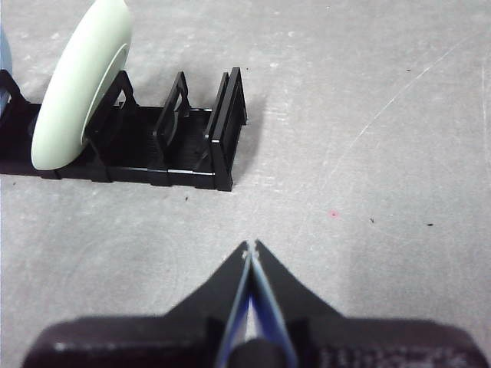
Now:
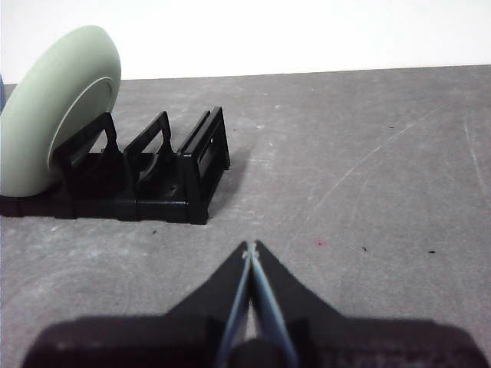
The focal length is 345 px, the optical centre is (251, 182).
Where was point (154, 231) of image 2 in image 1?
[186, 198]
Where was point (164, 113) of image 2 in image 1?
[181, 73]
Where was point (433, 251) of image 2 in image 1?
[431, 224]
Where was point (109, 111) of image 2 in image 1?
[123, 68]
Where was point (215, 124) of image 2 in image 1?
[235, 91]
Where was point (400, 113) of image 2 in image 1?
[420, 49]
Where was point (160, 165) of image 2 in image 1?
[180, 122]
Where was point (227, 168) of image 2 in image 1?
[244, 123]
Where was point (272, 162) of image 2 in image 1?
[288, 115]
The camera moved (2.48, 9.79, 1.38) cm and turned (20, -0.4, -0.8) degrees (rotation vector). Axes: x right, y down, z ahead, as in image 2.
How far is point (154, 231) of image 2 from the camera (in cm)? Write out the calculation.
Same point in image 1: (186, 198)
Lens distortion: small
Without the rotation = (186, 198) rotated by (-20, 0.4, 0.8) degrees = (182, 325)
Parallax in y = 325 - 231 = 94 px
Pixels from centre = 325 - 182 = 143 px
Depth = (focal length * move down - pixels from centre * move ahead) / parallax = (345 * 9.79 - 143 * 1.38) / 94 = (3377.55 - 197.34) / 94 = 3180.21 / 94 = 33.8 cm
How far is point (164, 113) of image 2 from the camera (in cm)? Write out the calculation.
Same point in image 1: (181, 73)
Lens distortion: small
Without the rotation = (181, 73) rotated by (-20, 0.4, 0.8) degrees = (187, 196)
Parallax in y = 196 - 113 = 83 px
Pixels from centre = 196 - 182 = 14 px
Depth = (focal length * move down - pixels from centre * move ahead) / parallax = (345 * 9.79 - 14 * 1.38) / 83 = (3377.55 - 19.32) / 83 = 3358.23 / 83 = 40.5 cm
